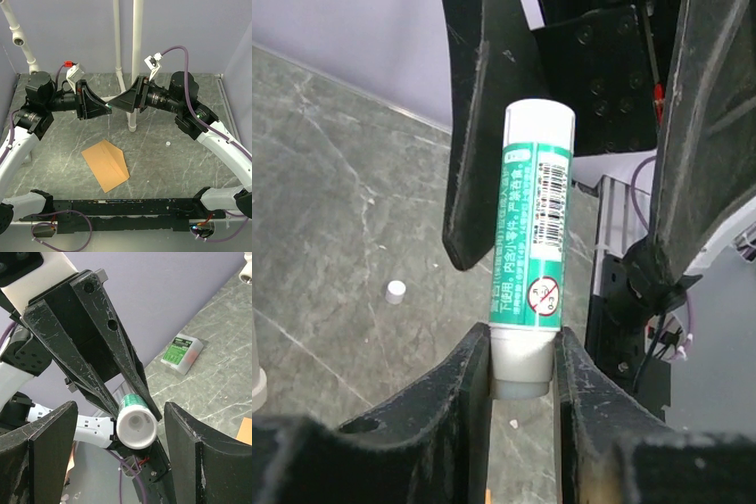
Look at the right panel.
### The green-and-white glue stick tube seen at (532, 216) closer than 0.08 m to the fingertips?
yes

